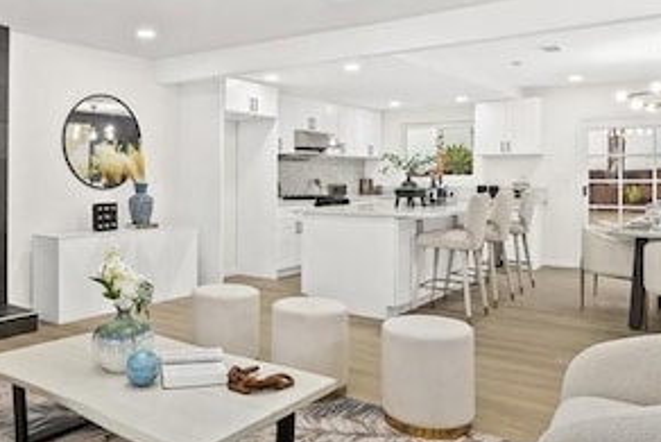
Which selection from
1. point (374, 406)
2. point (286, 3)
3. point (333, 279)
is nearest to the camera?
point (374, 406)

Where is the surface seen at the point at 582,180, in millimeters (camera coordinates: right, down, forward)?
(3112, -524, 8629)

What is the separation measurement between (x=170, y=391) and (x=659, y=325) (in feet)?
15.1

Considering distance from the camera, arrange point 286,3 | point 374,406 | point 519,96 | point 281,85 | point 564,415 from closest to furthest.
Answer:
point 564,415 < point 374,406 < point 286,3 < point 281,85 < point 519,96

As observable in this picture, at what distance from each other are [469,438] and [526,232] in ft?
15.5

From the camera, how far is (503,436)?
309 centimetres

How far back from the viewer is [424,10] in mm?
4664

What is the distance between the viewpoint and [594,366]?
7.72 ft

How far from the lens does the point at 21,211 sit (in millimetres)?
5125

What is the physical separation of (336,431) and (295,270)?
469 centimetres

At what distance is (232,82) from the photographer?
21.4 feet

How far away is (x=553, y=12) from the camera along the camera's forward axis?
14.2ft

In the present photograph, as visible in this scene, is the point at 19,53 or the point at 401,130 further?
the point at 401,130

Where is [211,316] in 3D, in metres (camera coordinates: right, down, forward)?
(-0.74, 0.57, 3.86)

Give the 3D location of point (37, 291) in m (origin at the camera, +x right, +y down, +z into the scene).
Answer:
(-2.49, 0.59, 5.19)

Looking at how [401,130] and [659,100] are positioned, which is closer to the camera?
[659,100]

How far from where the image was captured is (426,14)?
4.77 m

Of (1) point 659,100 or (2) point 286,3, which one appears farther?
(1) point 659,100

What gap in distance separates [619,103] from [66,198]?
6.54 m

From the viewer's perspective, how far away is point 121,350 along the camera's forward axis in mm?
2470

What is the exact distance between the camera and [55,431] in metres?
2.78

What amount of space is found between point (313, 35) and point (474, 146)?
173 inches

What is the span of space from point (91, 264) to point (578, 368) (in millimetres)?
4063
